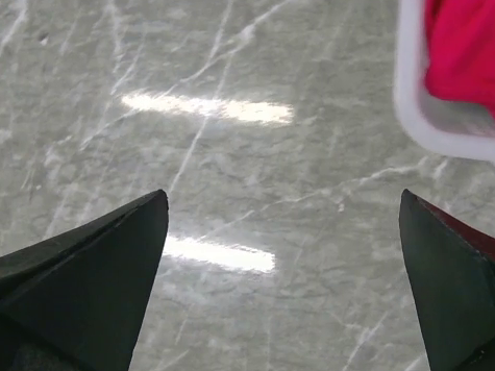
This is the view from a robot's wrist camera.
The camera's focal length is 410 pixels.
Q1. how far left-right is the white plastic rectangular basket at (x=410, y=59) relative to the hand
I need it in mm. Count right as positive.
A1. 76

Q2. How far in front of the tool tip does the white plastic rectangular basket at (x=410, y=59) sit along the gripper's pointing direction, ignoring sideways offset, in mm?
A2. 129

